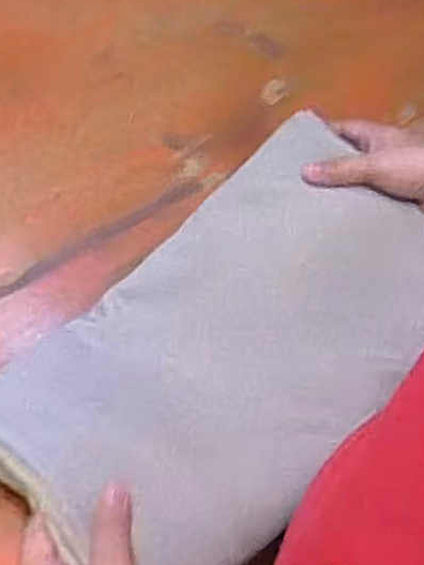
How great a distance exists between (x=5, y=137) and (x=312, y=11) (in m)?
0.36

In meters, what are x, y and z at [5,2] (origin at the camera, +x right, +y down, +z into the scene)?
(-0.242, -0.328, 0.941)

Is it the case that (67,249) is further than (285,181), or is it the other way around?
(67,249)

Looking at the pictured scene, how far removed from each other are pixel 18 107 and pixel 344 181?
39.9cm

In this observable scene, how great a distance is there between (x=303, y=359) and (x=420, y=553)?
0.36 m

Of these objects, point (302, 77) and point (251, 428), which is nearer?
point (251, 428)

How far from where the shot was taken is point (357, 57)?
2.792 feet

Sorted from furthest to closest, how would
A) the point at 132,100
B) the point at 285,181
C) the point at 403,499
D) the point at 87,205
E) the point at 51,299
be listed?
1. the point at 132,100
2. the point at 87,205
3. the point at 51,299
4. the point at 285,181
5. the point at 403,499

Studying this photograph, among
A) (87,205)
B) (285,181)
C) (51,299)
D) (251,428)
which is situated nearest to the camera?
(251,428)

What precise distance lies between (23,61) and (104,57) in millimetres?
91

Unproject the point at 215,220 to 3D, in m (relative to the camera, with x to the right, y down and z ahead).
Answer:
(0.003, -0.050, 0.650)

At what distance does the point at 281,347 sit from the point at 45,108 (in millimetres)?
411

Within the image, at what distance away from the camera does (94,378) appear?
0.62 meters

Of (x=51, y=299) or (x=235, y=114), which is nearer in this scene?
(x=51, y=299)

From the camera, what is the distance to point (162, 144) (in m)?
0.82

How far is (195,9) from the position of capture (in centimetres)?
92.6

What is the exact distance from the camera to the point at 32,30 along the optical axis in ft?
3.03

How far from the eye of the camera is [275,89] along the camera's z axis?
0.83m

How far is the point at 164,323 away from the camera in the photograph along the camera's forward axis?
2.081 feet

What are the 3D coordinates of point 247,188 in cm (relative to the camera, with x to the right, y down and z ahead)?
(2.9, -7.7, 65.2)

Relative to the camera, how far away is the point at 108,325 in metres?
0.66

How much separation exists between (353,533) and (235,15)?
741 mm

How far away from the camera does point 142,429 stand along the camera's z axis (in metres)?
0.57
